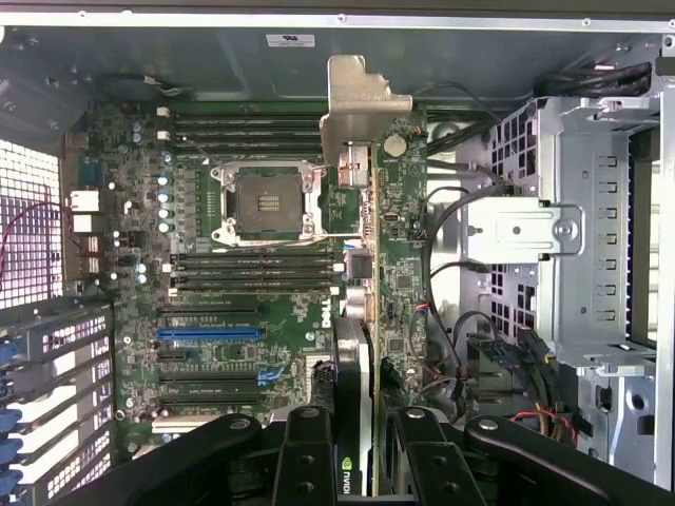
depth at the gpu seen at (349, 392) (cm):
13.4
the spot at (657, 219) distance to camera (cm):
29.9
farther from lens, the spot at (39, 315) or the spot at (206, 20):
spot at (39, 315)
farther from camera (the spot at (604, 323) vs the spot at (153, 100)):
spot at (153, 100)
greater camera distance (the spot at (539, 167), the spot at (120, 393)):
spot at (120, 393)
